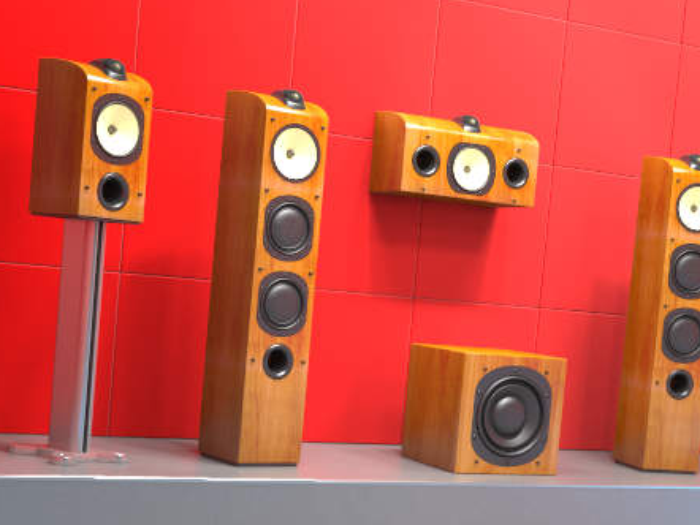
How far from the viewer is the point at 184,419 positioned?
4.38 metres

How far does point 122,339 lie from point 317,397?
0.68 m

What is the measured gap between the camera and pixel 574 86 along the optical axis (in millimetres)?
4948

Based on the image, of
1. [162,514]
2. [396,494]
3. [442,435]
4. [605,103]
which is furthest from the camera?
[605,103]

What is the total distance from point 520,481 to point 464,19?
5.31ft

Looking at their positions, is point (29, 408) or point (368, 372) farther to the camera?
point (368, 372)

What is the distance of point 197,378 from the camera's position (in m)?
4.39

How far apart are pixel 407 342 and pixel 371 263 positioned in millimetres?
298

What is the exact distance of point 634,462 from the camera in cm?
457

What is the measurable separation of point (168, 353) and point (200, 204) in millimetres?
468

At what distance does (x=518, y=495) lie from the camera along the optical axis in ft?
13.0

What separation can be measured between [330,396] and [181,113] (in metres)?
1.02

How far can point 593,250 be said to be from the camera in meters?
5.00

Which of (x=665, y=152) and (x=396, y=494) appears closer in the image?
(x=396, y=494)

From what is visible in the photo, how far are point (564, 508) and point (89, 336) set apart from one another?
1.45 m

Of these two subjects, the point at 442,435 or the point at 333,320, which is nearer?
the point at 442,435

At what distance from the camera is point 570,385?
4981mm

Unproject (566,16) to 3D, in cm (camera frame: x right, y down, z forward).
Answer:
(75, -85, 493)

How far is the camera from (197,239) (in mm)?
4380

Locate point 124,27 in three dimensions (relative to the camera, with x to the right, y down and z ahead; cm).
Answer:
(-66, -69, 427)

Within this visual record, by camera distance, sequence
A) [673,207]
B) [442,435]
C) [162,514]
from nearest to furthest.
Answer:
[162,514] < [442,435] < [673,207]

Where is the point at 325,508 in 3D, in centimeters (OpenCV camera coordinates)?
(-7, 66, 372)

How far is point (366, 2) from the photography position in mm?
4601
